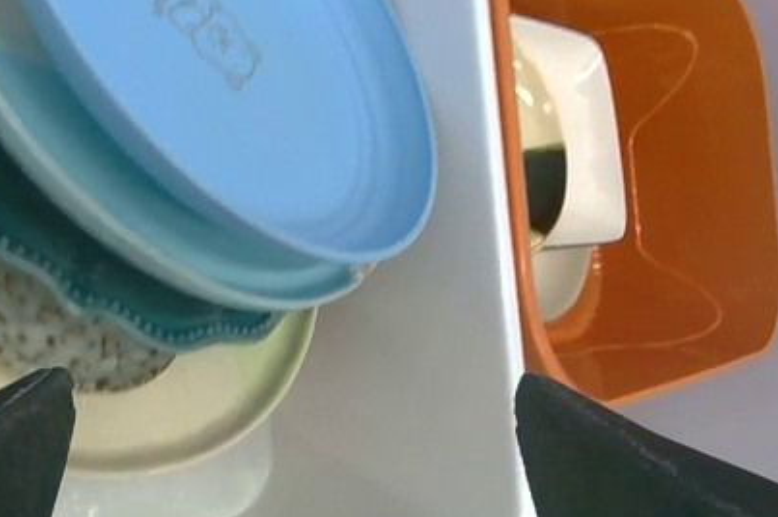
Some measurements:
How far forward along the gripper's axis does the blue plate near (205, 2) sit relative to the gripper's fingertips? 6.6in
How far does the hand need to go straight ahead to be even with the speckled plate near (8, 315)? 3.0in
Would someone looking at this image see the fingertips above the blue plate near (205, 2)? No
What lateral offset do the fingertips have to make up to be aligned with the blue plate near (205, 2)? Left by 1.3in
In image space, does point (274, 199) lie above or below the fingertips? Above
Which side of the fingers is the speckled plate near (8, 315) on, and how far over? Left by 3.8in
